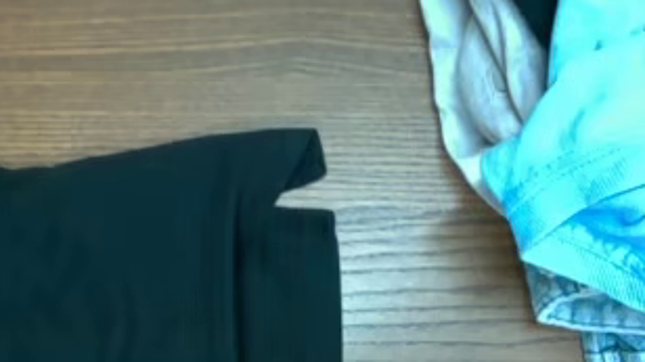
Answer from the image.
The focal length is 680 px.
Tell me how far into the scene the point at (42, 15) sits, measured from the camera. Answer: 42.6 cm
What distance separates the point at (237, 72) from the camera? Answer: 41.5 cm
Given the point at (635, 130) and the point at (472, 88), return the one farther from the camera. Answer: the point at (472, 88)
